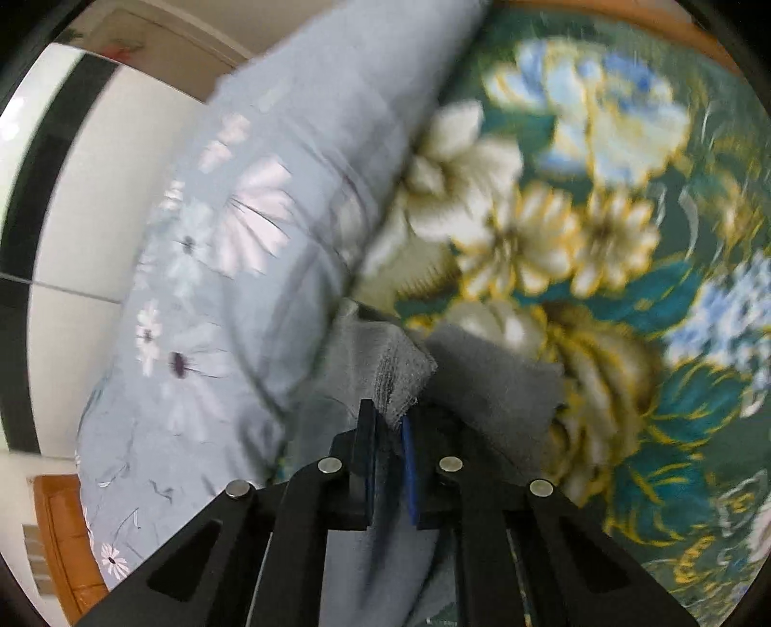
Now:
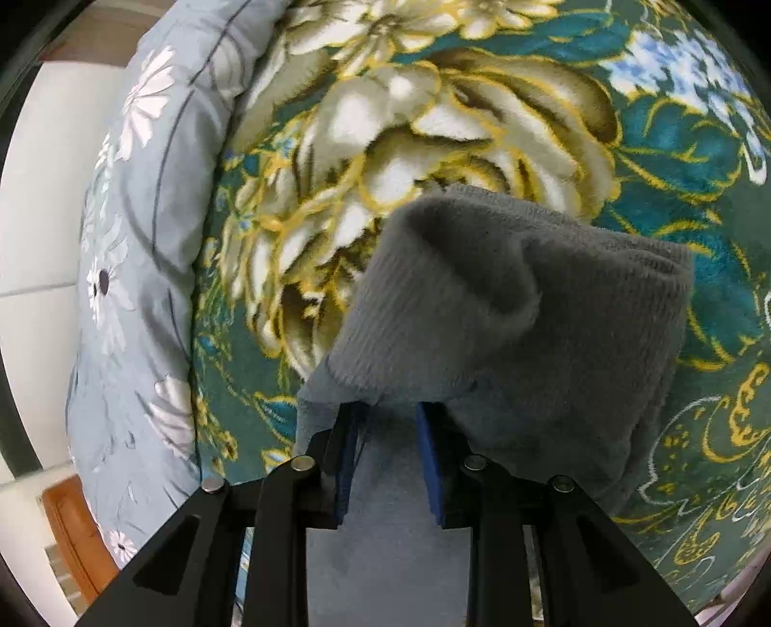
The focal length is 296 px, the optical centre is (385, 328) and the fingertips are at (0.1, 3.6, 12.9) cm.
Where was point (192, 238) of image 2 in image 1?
[298, 386]
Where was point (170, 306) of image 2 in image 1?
[266, 433]
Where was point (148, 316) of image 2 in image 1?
[243, 437]
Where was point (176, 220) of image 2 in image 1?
[287, 370]
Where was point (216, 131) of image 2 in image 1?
[335, 296]
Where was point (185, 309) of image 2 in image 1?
[281, 437]
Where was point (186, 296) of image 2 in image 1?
[284, 429]
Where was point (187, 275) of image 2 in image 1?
[288, 413]
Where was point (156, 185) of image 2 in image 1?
[272, 335]
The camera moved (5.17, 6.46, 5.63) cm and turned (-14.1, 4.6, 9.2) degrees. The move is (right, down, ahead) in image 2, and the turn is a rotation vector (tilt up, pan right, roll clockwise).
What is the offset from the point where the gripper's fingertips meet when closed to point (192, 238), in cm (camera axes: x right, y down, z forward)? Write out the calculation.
In image 1: (298, 386)
Lens distortion: too large to triangulate
Estimated depth ≈ 16.6 cm
Right of the camera ≈ -13.4 cm
Down from the camera ≈ -6.2 cm
Offset = (right, down, depth) - fingertips = (-13.4, -6.2, 16.6) - (0.1, 3.6, 12.9) = (-13.5, -9.8, 3.7) cm
If I closed now, would that point be between the fingertips? no
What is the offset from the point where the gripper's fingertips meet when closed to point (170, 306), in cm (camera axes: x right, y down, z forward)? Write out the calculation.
In image 1: (266, 433)
Lens distortion: too large to triangulate
Estimated depth ≈ 17.5 cm
Right of the camera ≈ -15.8 cm
Down from the camera ≈ -1.7 cm
Offset = (right, down, depth) - fingertips = (-15.8, -1.7, 17.5) - (0.1, 3.6, 12.9) = (-15.9, -5.3, 4.6) cm
If I closed now, would that point be between the fingertips? no
